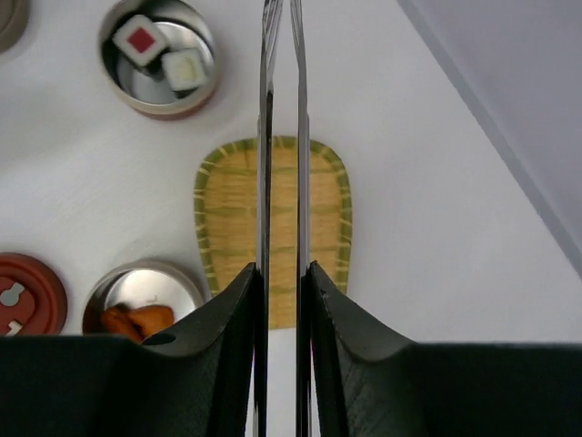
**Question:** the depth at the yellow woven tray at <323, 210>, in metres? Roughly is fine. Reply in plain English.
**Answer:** Looks like 0.40 metres.

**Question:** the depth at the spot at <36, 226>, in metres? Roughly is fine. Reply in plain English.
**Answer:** Looks like 0.37 metres.

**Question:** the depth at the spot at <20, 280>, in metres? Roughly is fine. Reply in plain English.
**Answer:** Looks like 0.36 metres.

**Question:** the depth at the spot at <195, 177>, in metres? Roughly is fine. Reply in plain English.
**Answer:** Looks like 0.36 metres.

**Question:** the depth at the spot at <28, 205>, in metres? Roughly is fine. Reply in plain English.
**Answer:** Looks like 0.37 metres.

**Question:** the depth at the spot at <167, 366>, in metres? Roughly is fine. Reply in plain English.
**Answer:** Looks like 0.04 metres.

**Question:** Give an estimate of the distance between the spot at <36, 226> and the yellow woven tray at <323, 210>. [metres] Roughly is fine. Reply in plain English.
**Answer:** 0.31 metres or so.

